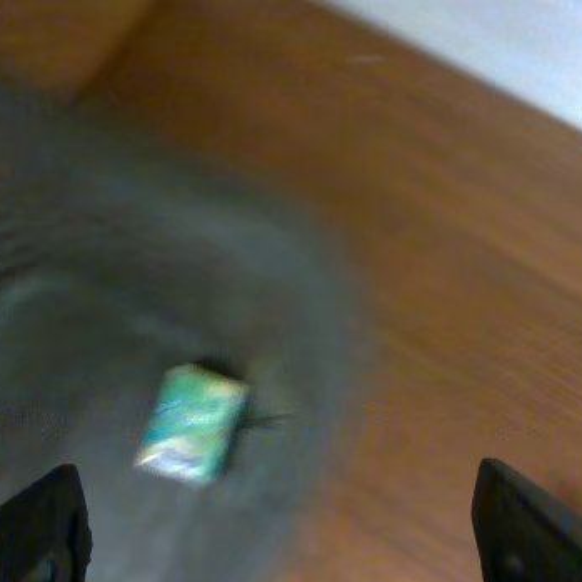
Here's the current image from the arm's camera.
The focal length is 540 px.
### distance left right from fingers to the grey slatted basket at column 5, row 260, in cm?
From here, 22.5 cm to the left.

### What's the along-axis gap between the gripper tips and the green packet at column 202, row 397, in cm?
25.8 cm in the pointing direction.

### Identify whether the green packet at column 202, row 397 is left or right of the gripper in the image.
Going by the photo, left.

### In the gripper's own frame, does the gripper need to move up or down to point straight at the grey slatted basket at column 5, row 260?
Move down.

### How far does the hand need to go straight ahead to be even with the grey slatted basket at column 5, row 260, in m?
Something like 0.334 m.

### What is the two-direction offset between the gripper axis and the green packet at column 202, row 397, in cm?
Go 6.0 cm to the left and 16.8 cm down.

